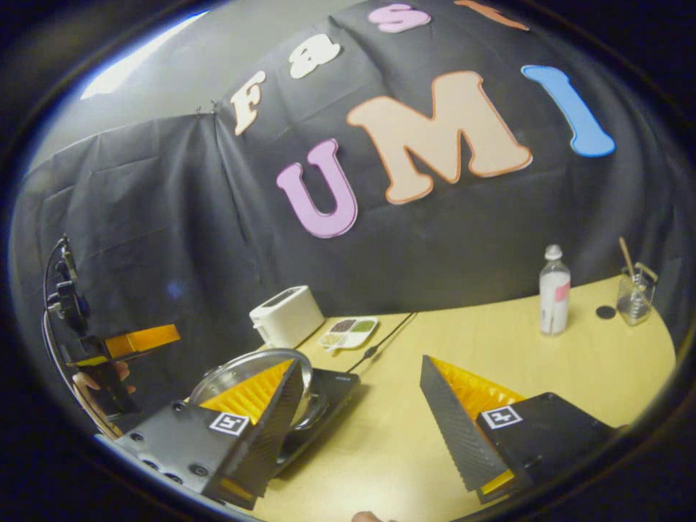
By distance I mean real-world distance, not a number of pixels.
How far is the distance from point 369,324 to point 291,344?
0.837ft

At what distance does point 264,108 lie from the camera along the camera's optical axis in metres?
0.669

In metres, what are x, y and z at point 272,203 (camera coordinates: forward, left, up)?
(0.818, 0.280, 0.244)

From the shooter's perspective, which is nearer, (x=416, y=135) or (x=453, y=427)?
(x=453, y=427)

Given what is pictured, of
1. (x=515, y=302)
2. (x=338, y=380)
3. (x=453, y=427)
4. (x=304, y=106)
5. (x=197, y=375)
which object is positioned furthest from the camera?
(x=197, y=375)

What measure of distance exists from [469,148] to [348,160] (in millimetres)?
318

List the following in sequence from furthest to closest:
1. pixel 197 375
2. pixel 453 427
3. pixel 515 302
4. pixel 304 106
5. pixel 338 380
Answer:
1. pixel 197 375
2. pixel 304 106
3. pixel 515 302
4. pixel 338 380
5. pixel 453 427

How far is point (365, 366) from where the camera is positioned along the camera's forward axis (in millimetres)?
478

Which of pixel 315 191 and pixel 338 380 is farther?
pixel 315 191

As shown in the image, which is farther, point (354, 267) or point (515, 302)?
point (354, 267)

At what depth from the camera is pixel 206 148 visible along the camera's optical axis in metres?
0.860

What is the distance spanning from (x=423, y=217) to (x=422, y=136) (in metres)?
0.227

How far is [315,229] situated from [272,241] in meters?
0.246

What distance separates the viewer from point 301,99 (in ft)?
1.896

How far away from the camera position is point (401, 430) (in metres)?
0.263

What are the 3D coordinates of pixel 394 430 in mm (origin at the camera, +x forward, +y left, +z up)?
(268, -69, -297)

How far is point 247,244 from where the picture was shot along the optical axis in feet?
3.216

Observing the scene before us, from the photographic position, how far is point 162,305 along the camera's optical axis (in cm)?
67.7

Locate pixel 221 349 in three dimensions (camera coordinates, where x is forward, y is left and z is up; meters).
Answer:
(0.802, 0.527, -0.406)

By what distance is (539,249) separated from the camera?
15.83 inches

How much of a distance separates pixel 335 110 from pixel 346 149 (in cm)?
15.1

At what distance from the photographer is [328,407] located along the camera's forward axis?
0.315m

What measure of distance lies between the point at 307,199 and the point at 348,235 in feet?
0.632
